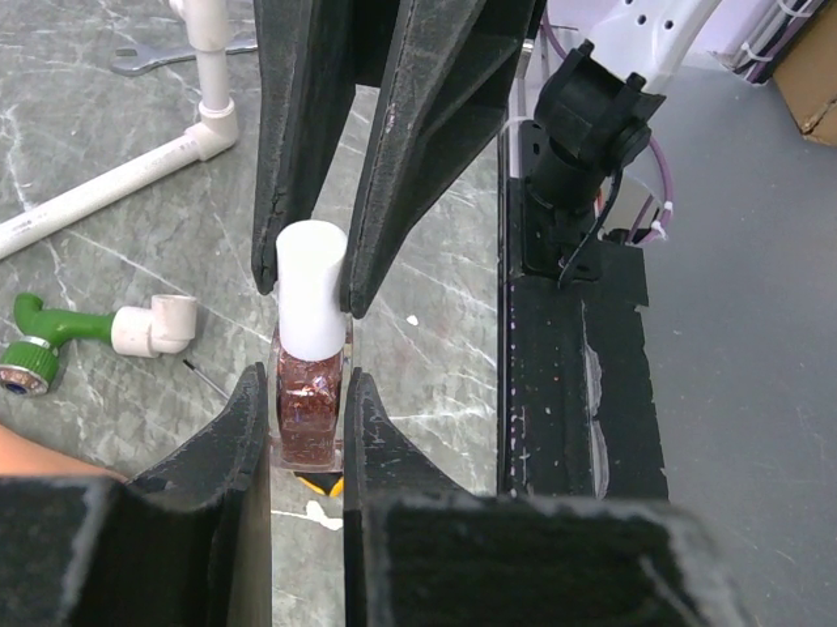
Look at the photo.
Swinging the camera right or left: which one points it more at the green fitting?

Left

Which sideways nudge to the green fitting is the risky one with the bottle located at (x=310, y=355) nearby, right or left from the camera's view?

Right

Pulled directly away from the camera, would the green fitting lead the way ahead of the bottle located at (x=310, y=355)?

Yes

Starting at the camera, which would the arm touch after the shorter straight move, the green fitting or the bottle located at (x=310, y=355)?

The bottle

